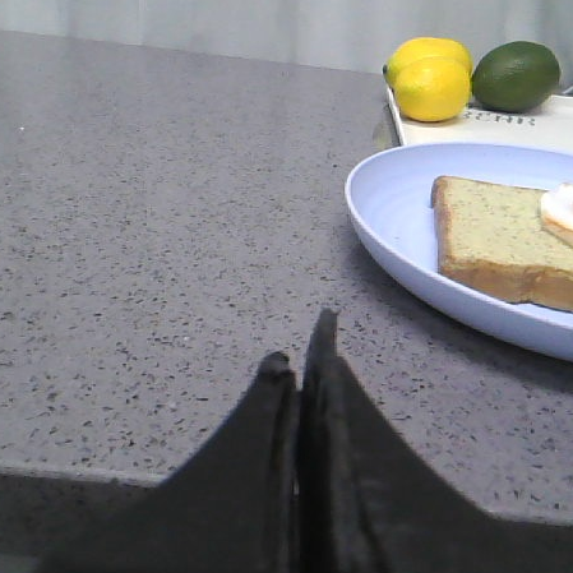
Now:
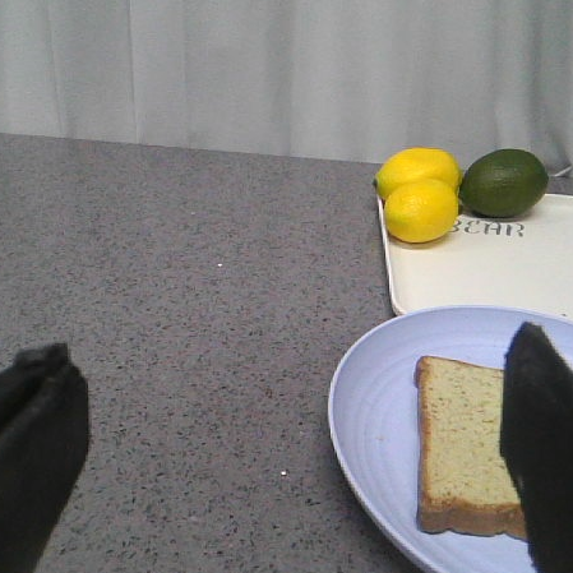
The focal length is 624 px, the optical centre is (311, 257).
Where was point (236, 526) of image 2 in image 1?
[249, 289]
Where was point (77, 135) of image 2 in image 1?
[78, 35]
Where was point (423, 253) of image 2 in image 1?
[434, 129]
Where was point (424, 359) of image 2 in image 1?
[441, 177]
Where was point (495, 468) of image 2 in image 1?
[520, 244]
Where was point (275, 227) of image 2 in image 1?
[281, 106]
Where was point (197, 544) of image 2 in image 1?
[207, 298]
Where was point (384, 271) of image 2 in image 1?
[395, 137]
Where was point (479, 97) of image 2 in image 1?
[489, 5]
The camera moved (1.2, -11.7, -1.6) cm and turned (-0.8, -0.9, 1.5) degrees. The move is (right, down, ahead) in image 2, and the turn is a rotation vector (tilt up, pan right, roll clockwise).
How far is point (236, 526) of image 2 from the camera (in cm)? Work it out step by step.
Same point in image 1: (249, 289)
Lens distortion: small
Corrected for the turn = (249, 289) rotated by (0.8, 0.9, -1.5) degrees = (260, 282)
Shift in y = 282 − 526 = -244 px
Pixels from centre = 282 − 257 = 25 px
Depth = (focal length × move down − pixels from centre × move ahead) / shift = (624 × (-11.7) − 25 × (-1.6)) / (-244) = (-7300.8 − (-40)) / (-244) = -7260.8 / (-244) = 29.8 cm
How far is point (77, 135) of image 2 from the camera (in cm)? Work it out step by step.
Same point in image 1: (78, 35)
Lens distortion: small
Corrected for the turn = (78, 35) rotated by (0.8, 0.9, -1.5) degrees = (82, 33)
Shift in y = 33 − 135 = -102 px
Pixels from centre = 33 − 257 = -224 px
Depth = (focal length × move down − pixels from centre × move ahead) / shift = (624 × (-11.7) − (-224) × (-1.6)) / (-102) = (-7300.8 − 358.4) / (-102) = -7659.2 / (-102) = 75.1 cm
